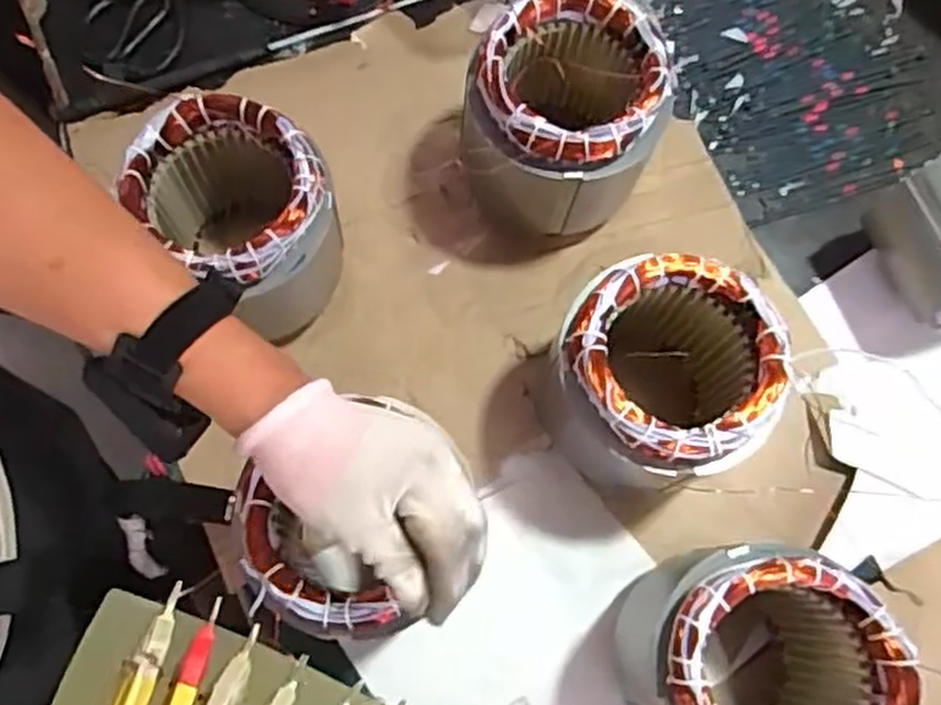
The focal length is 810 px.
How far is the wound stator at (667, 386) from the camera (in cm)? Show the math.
Opposite edges: (541, 382), (794, 382)
Physical size ~ 18.9 cm
Size in pixels = 794 - 541 = 253 px
Depth = focal length * physical size / size in pixels = 810 * 18.9 / 253 = 60.5 cm
